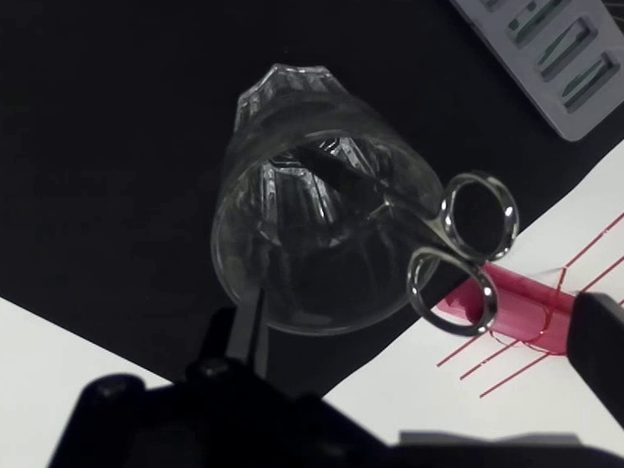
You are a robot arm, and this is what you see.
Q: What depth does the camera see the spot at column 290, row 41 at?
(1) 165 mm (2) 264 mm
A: 2
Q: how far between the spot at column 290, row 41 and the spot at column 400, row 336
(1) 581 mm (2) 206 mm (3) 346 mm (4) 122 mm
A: 2
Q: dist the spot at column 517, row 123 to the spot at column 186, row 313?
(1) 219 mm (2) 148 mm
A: 1
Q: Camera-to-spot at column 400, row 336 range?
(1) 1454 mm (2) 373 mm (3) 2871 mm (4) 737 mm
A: 2
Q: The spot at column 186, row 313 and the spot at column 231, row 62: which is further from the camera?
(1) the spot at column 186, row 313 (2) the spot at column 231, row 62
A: 1
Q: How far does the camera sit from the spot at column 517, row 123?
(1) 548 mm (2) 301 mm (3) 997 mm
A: 2
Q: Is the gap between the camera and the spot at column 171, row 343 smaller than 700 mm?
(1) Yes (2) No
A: 1
